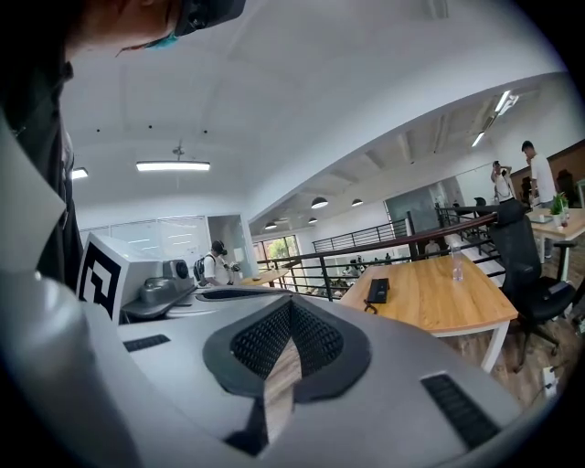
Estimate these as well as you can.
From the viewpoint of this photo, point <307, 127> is 1.97 m away.
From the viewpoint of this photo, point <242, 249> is 3.63 m away.
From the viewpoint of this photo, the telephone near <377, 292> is 0.77 m away.
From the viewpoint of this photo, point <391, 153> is 4.20 m away.
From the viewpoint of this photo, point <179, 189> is 2.66 m away.
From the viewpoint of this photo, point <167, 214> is 2.41 m away.
